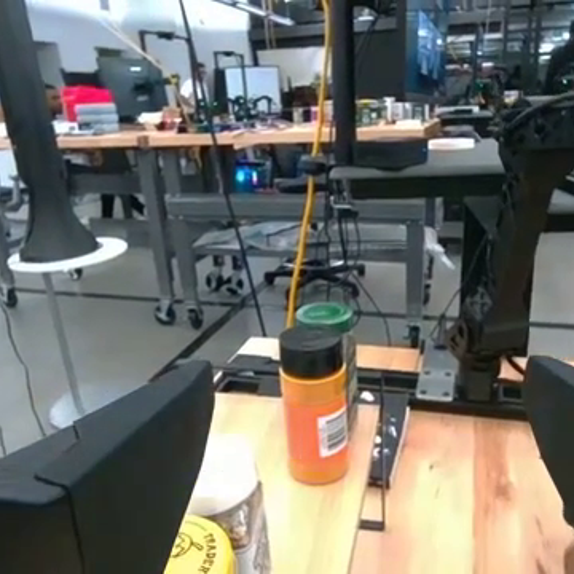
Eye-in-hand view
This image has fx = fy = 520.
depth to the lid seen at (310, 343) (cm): 35.4
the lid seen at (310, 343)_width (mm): 43
